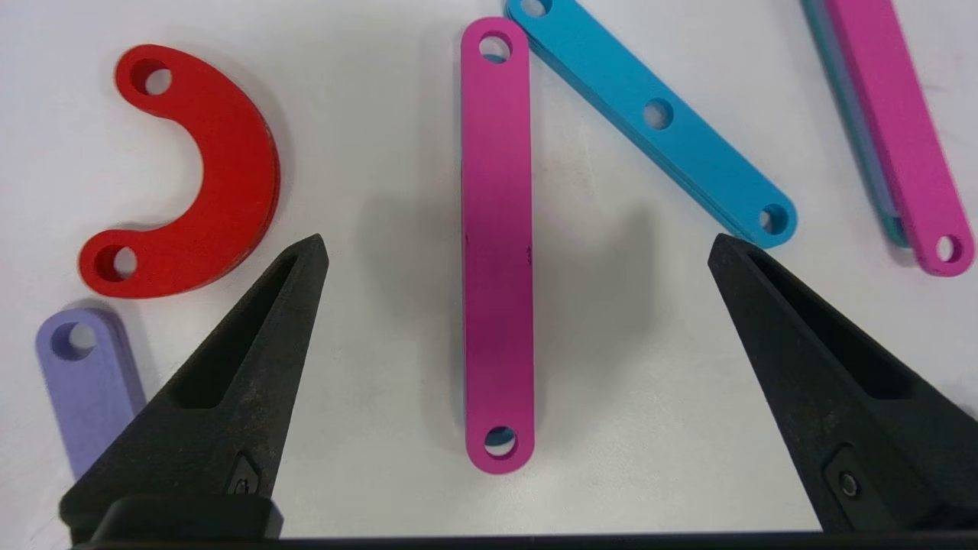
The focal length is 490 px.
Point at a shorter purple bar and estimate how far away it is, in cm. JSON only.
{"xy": [89, 376], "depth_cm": 12.8}
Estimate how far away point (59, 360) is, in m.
0.127
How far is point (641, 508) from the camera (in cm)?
15.5
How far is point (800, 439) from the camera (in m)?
0.088
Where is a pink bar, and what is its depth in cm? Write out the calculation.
Location: (497, 178)
Endpoints: (463, 245), (531, 245)
Span in pixels = 531 − 463 = 68 px
True span ≈ 2.0 cm
Depth = focal length × true span / span in pixels = 490 × 2.0 / 68 = 14.4 cm
